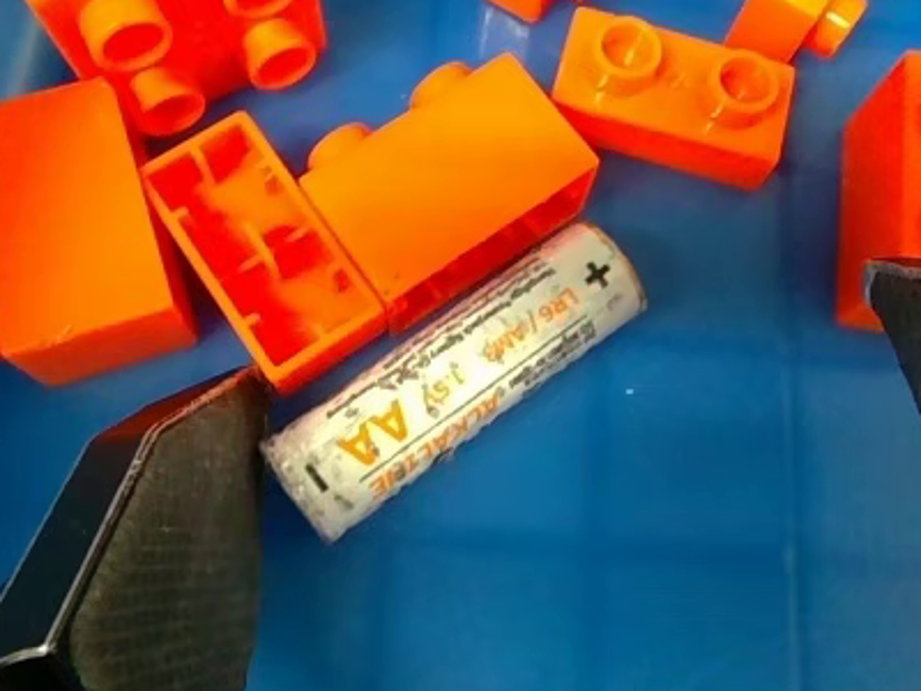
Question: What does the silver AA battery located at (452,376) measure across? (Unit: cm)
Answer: 1.4cm wide.

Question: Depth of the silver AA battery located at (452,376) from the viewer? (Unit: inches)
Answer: Close to 4.2in.

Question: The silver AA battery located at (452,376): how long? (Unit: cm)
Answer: Roughly 5.0cm.

